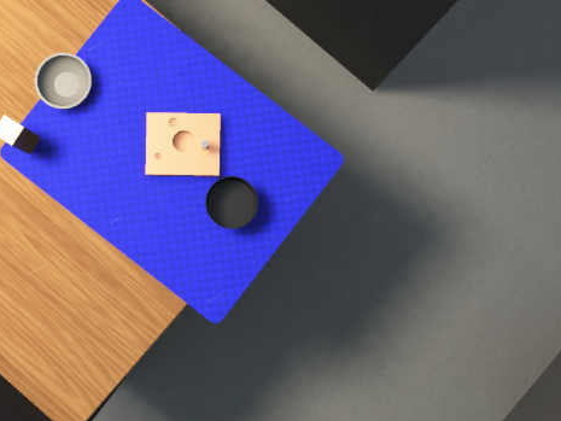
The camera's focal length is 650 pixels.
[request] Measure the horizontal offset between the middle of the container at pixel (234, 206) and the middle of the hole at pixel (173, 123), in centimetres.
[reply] 18.1cm.
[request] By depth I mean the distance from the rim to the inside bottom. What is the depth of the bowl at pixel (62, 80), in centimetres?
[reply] 2.7cm.
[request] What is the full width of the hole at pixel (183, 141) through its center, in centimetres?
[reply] 4.0cm.
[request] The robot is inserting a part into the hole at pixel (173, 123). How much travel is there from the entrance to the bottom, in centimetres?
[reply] 0.7cm.
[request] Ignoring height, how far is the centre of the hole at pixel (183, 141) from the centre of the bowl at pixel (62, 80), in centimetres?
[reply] 24.4cm.
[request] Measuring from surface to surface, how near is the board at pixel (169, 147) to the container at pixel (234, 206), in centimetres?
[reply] 1.0cm.
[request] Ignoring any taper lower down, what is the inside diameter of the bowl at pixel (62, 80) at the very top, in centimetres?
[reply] 9.3cm.
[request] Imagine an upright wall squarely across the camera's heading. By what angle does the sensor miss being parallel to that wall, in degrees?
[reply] 84°.
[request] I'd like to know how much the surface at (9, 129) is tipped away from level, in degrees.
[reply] 0°.
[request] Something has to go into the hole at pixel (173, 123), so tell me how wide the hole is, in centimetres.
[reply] 1.8cm.
